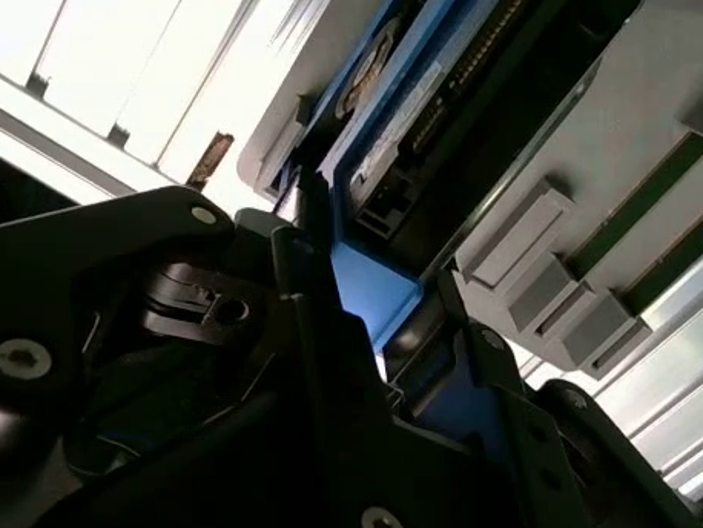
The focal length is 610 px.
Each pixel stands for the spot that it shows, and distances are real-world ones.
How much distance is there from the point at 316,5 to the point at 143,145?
98 mm

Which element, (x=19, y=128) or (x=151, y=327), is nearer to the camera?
(x=151, y=327)

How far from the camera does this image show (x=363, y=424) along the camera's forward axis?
76 millimetres

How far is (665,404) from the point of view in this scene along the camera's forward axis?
347 millimetres

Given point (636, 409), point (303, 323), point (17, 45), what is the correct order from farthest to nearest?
point (636, 409), point (17, 45), point (303, 323)

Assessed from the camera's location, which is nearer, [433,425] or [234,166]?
[433,425]

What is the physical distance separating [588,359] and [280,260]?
0.747 feet

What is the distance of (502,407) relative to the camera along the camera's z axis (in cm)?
9.5

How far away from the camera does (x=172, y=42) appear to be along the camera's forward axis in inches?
9.85

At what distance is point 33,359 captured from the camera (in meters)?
0.07

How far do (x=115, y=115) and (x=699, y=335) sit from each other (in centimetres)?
30.9

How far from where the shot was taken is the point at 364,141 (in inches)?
5.78

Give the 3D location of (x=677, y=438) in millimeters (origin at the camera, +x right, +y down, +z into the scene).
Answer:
(188, 101, 358)

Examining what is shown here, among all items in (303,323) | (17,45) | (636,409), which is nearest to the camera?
(303,323)

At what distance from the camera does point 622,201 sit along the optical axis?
0.28 metres

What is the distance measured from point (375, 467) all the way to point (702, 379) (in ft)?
1.08

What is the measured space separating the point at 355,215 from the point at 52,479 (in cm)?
7.5

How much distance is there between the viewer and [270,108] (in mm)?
259

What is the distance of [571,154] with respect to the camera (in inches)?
10.58

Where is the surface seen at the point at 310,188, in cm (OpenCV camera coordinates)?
(-1.0, -1.7, 14.0)

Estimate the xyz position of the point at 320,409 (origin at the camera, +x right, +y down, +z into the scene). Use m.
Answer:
(-0.004, 0.018, 0.074)

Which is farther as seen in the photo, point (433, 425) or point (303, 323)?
point (433, 425)
